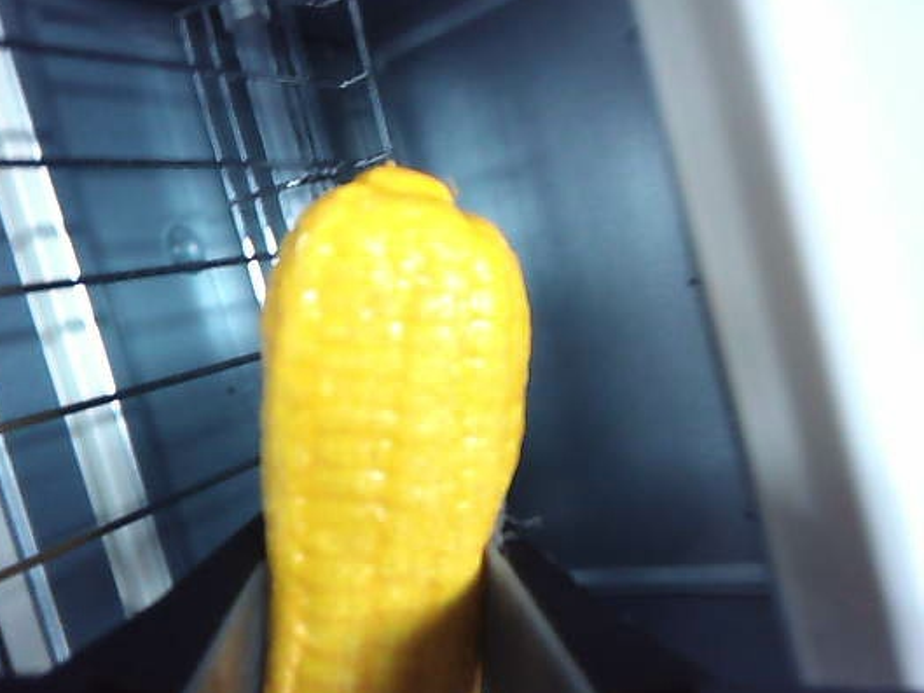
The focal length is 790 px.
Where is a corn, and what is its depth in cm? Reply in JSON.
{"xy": [397, 337], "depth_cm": 9.8}
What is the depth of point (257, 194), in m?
0.28
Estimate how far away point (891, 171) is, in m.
0.11
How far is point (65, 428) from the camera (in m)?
0.22
